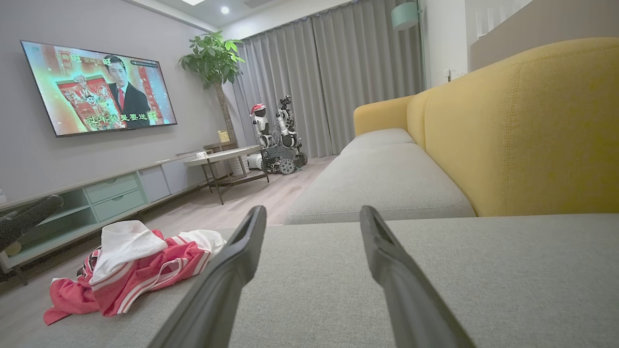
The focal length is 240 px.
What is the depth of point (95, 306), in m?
0.390
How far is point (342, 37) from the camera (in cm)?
334.1
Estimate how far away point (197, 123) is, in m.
3.186
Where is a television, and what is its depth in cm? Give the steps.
Position in the image: (99, 87)
Endpoints: (95, 51), (103, 131)
Apparent size = √((103 − 95)² + (131 − 51)²) = 80 px
Real size ≈ 72.9 cm
Depth = focal length × real size / apparent size = 240 × 72.9 / 80 = 218.7 cm
